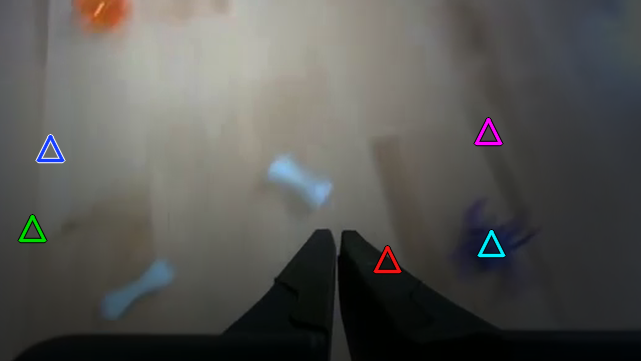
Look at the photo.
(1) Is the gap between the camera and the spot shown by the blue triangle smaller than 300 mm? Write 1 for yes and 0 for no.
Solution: 1
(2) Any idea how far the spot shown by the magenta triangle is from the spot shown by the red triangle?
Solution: about 98 mm
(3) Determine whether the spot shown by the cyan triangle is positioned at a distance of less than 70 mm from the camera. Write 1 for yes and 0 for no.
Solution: 0
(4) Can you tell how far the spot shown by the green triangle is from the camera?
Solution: about 142 mm
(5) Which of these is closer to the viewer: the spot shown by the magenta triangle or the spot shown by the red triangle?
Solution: the spot shown by the red triangle
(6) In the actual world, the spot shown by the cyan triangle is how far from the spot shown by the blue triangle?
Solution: about 173 mm
